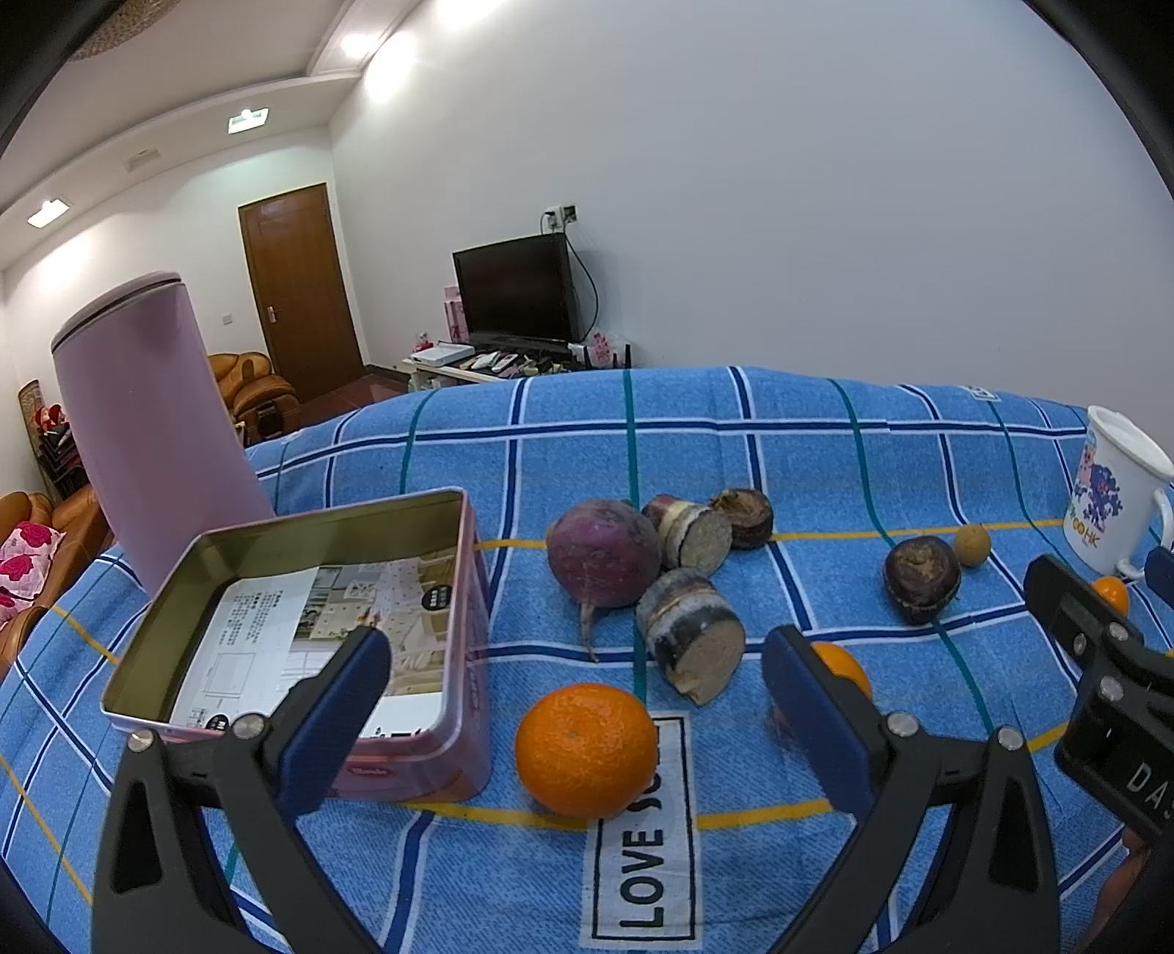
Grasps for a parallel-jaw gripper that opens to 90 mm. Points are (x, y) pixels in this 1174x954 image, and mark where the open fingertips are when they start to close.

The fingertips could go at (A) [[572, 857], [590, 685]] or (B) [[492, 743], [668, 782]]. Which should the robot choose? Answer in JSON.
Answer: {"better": "A", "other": "blocked"}

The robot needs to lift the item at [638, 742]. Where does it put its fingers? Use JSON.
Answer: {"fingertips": [[574, 679], [597, 870]]}

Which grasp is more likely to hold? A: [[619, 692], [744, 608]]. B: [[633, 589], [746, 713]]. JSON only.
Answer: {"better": "A", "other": "blocked"}

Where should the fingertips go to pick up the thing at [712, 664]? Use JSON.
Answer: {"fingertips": [[613, 668], [757, 622]]}

